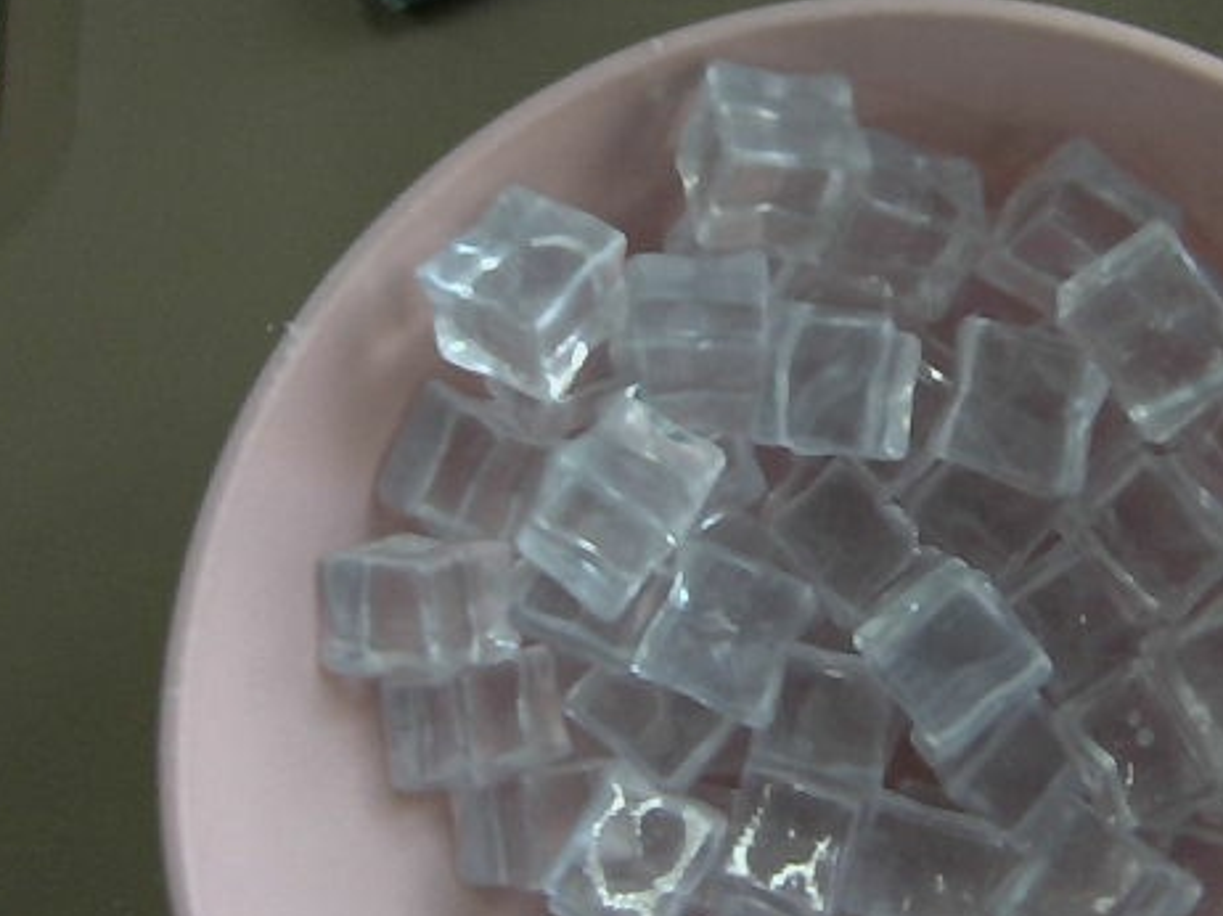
Give the depth of the ice @ (522, 289) relative to the camera. I need it in centimeters. Number only.
19
Can I get the width of the ice @ (522, 289), in centimeters? Number only.
3
